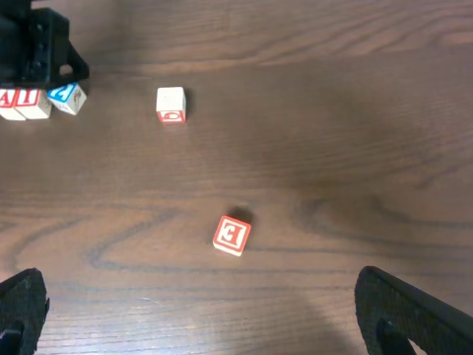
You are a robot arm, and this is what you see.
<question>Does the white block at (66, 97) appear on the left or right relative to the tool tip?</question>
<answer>left</answer>
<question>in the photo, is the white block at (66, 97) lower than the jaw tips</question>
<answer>no</answer>
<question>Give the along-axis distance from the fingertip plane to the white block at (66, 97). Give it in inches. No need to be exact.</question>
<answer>12 inches</answer>
